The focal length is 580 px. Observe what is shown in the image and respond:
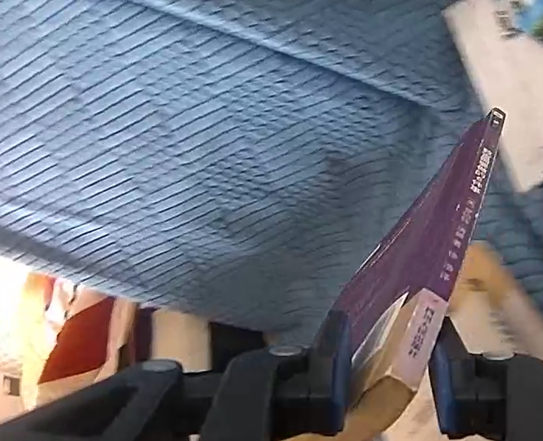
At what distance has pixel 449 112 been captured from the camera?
18.87 inches

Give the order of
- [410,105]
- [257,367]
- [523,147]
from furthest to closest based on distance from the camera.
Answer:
[410,105], [523,147], [257,367]

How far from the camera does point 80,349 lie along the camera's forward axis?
83.1 centimetres

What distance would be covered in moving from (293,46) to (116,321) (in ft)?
1.71

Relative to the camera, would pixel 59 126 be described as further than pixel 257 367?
Yes

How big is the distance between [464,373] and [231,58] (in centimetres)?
41.4

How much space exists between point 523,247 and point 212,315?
0.41 m

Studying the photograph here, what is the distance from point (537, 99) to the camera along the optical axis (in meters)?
0.38

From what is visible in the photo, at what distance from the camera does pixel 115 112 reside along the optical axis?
513 millimetres

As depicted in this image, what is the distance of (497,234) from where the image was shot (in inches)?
16.25

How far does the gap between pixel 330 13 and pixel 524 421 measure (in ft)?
1.33

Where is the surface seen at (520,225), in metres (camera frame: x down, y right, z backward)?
(0.005, 0.182, -0.395)

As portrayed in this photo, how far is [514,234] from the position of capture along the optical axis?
397mm

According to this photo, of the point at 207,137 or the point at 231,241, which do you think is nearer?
the point at 207,137

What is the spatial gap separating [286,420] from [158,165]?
19.10 inches

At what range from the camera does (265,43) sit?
435mm

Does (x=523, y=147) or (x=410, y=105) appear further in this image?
(x=410, y=105)

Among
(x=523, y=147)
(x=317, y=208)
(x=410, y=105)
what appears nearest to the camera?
(x=523, y=147)

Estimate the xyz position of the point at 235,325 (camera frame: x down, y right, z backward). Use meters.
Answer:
(0.132, -0.047, -0.718)

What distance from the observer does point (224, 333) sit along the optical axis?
0.72 m

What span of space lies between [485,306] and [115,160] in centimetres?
36.8

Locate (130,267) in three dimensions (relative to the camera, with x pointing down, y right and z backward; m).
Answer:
(0.054, -0.164, -0.648)

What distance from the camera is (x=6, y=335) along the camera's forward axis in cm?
239.5
